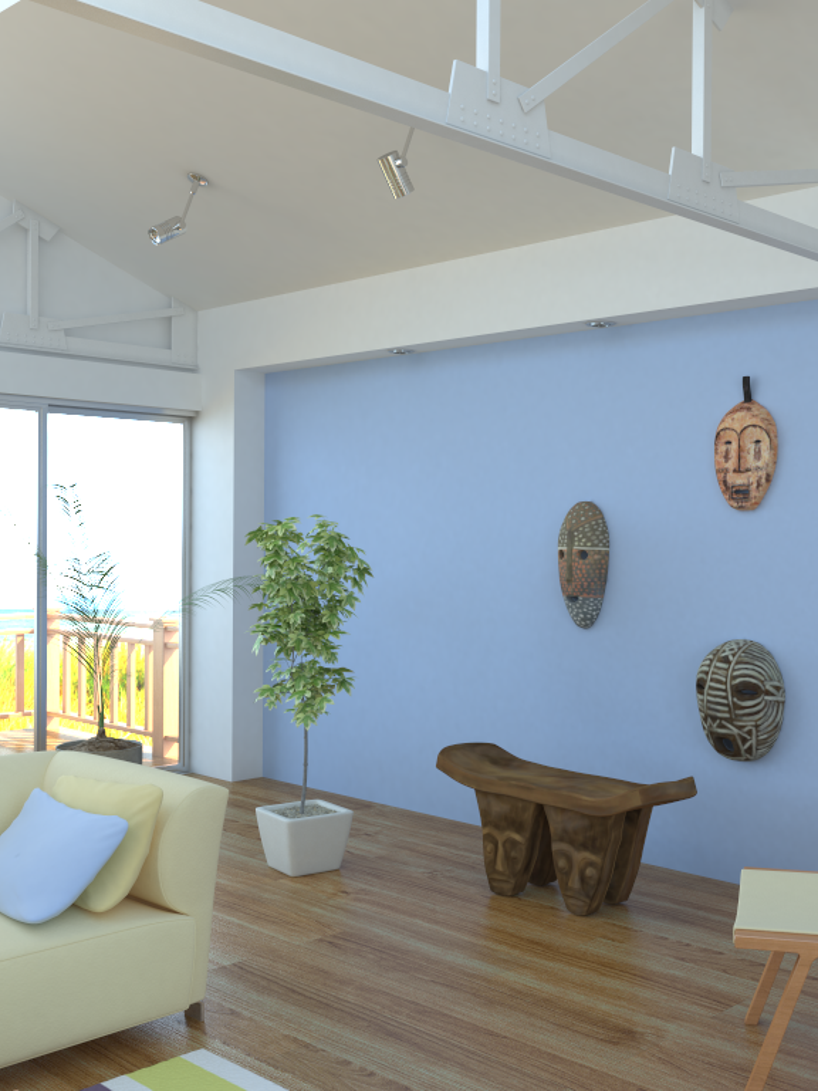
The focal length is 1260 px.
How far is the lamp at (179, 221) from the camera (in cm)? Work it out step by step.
Opposite edges: (204, 176), (156, 245)
Physical size ≈ 36.4 cm
Size in pixels = √((204 - 156)² + (245 - 176)²) = 84 px
Distance from the camera = focal length × physical size / size in pixels = 1260 × 36.4 / 84 = 546.0 cm
